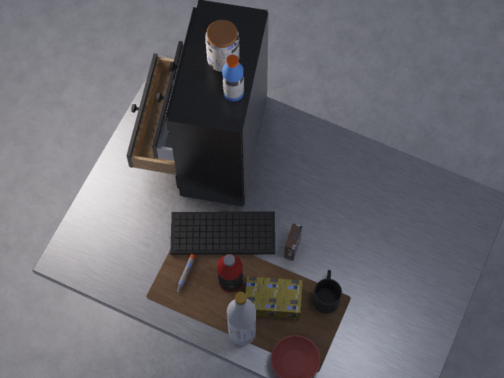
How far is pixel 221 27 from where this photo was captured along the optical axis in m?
2.635

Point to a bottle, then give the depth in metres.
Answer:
(241,320), 2.719 metres

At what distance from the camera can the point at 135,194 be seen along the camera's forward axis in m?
3.096

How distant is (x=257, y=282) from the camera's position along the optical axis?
2.917 m

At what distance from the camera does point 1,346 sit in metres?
3.639

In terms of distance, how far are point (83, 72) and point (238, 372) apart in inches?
52.68

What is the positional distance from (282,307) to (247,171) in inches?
15.84

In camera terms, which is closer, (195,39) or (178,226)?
(195,39)

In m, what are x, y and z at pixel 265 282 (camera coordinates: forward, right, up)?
(2.917, 0.038, -0.259)

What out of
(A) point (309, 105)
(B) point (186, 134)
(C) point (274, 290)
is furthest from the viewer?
(A) point (309, 105)

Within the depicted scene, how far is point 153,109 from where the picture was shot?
3093mm

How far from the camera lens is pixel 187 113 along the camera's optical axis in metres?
2.677

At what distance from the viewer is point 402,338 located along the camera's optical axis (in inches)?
114.55

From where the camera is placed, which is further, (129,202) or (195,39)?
(129,202)

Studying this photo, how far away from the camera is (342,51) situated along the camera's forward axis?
162.60 inches

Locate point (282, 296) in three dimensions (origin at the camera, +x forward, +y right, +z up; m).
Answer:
(2.899, 0.084, -0.297)

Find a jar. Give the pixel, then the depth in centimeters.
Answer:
(221, 43), 261.4 centimeters

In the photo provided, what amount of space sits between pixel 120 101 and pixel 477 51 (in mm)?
1410

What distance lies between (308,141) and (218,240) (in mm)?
423
